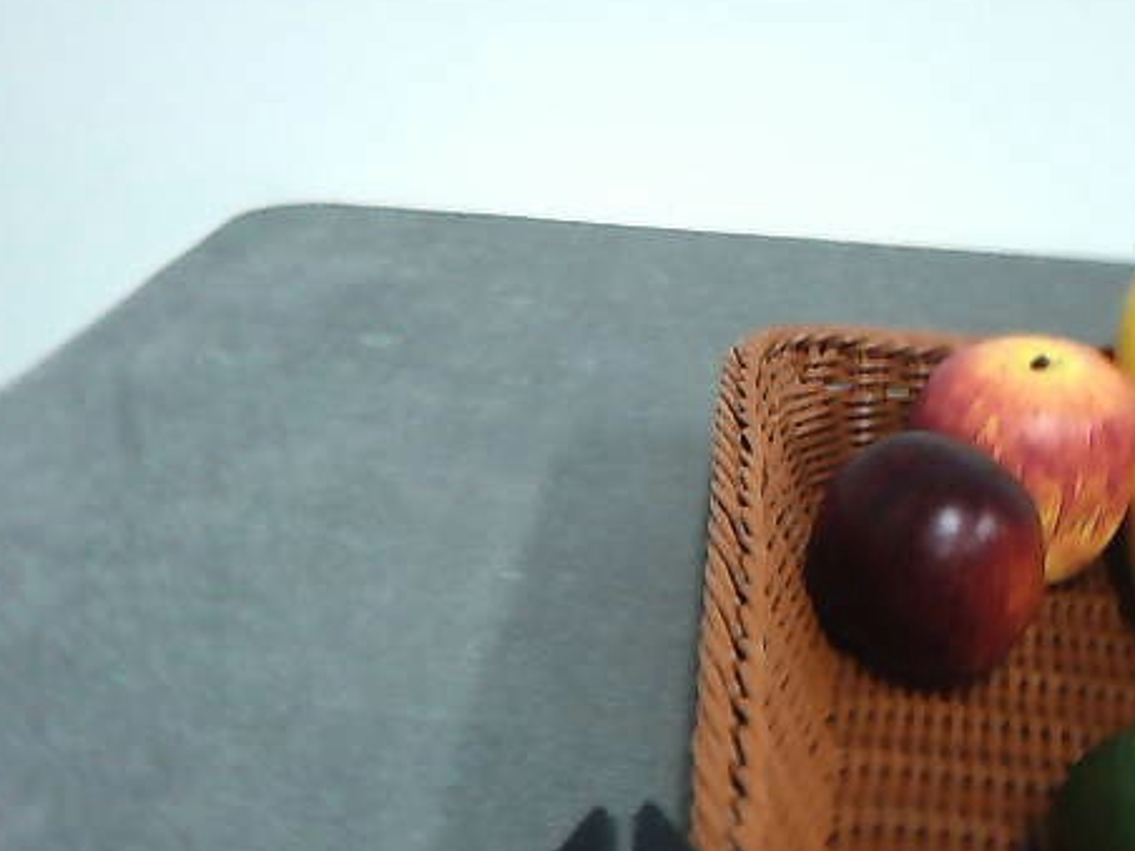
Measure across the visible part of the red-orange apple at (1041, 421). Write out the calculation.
Real span ≈ 7.0 cm
Edges: (975, 341), (1121, 520)
Span in pixels = √((1121 - 975)² + (520 - 341)²) = 231 px
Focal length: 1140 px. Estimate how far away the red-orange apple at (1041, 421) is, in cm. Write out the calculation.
Distance = focal length · real span / span in pixels = 1140 · 7.0 / 231 = 34.5 cm
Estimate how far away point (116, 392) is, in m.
0.46
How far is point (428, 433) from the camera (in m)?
0.45
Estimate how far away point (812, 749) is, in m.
0.28
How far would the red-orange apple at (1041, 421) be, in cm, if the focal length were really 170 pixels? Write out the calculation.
Distance = focal length · real span / span in pixels = 170 · 7.0 / 231 = 5.2 cm
